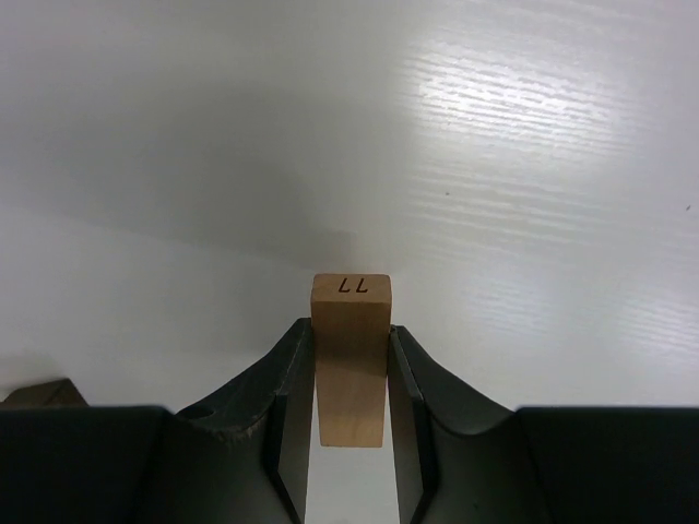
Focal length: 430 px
Please tell me the depth of the spot at pixel (27, 393) as seen from the camera. [inches]
7.6 inches.
How far from the spot at pixel (475, 298) is the spot at pixel (609, 62) (inches)?
3.7 inches.
Given the spot at pixel (475, 298) and the spot at pixel (637, 144), return the one closer to the camera.
The spot at pixel (637, 144).
distance from camera to the spot at pixel (660, 362) (inches)?
7.4 inches.
